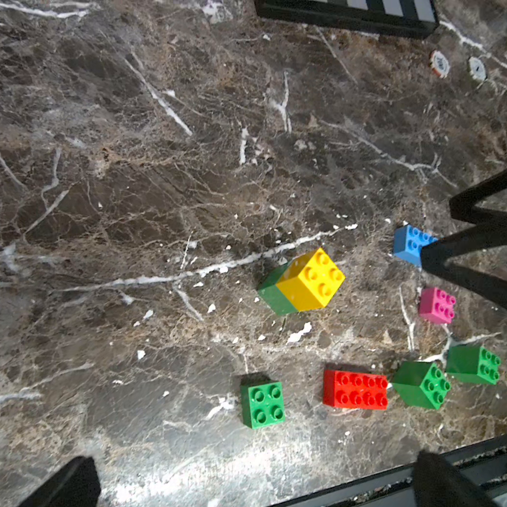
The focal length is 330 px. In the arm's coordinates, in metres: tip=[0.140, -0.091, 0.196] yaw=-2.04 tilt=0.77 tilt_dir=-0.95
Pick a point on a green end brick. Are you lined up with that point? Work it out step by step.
Green end brick: pixel (263, 402)
Going straight down, the gripper lands at: (157, 395)
Gap right in the image ~ 0.085 m
Gap up in the image ~ -0.008 m
Image right, in the arm's axes = (cos(yaw), sin(yaw)) = (cos(-2.04), sin(-2.04)) = (-0.452, -0.892)
Image up, in the arm's axes = (-sin(yaw), cos(yaw)) = (0.892, -0.452)
Move = gap right * image right + gap up * image up = 0.085 * (-0.452, -0.892) + (-0.008) * (0.892, -0.452) = (-0.046, -0.072) m
Target = tip + move = (0.140, -0.091) + (-0.046, -0.072) = (0.094, -0.163) m
Length of the move = sqrt((-0.046)**2 + (-0.072)**2) = 0.085 m
Lined up (within 0.02 m)? 0.085 >= 0.02, so no
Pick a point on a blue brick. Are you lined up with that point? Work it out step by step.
Blue brick: pixel (412, 237)
Going straight down, the gripper lands at: (157, 395)
Gap right in the image ~ 0.284 m
Gap up in the image ~ 0.154 m
Image right, in the arm's axes = (cos(yaw), sin(yaw)) = (cos(-2.04), sin(-2.04)) = (-0.452, -0.892)
Image up, in the arm's axes = (-sin(yaw), cos(yaw)) = (0.892, -0.452)
Move = gap right * image right + gap up * image up = 0.284 * (-0.452, -0.892) + 0.154 * (0.892, -0.452) = (0.009, -0.323) m
Target = tip + move = (0.140, -0.091) + (0.009, -0.323) = (0.149, -0.414) m
Length of the move = sqrt(0.009**2 + (-0.323)**2) = 0.323 m
Lined up (within 0.02 m)? 0.323 >= 0.02, so no
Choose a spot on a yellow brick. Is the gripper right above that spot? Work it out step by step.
Yellow brick: pixel (308, 284)
Going straight down, the gripper lands at: (157, 395)
Gap right in the image ~ 0.094 m
Gap up in the image ~ 0.077 m
Image right, in the arm's axes = (cos(yaw), sin(yaw)) = (cos(-2.04), sin(-2.04)) = (-0.452, -0.892)
Image up, in the arm's axes = (-sin(yaw), cos(yaw)) = (0.892, -0.452)
Move = gap right * image right + gap up * image up = 0.094 * (-0.452, -0.892) + 0.077 * (0.892, -0.452) = (0.026, -0.119) m
Target = tip + move = (0.140, -0.091) + (0.026, -0.119) = (0.166, -0.210) m
Length of the move = sqrt(0.026**2 + (-0.119)**2) = 0.122 m
Lined up (within 0.02 m)? 0.122 >= 0.02, so no
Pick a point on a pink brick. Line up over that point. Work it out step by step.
Pink brick: pixel (435, 308)
Going straight down, the gripper lands at: (157, 395)
Gap right in the image ~ 0.306 m
Gap up in the image ~ 0.075 m
Image right, in the arm's axes = (cos(yaw), sin(yaw)) = (cos(-2.04), sin(-2.04)) = (-0.452, -0.892)
Image up, in the arm's axes = (-sin(yaw), cos(yaw)) = (0.892, -0.452)
Move = gap right * image right + gap up * image up = 0.306 * (-0.452, -0.892) + 0.075 * (0.892, -0.452) = (-0.071, -0.307) m
Target = tip + move = (0.140, -0.091) + (-0.071, -0.307) = (0.069, -0.398) m
Length of the move = sqrt((-0.071)**2 + (-0.307)**2) = 0.315 m
Lined up before the move (within 0.02 m)? 0.315 >= 0.02, so no
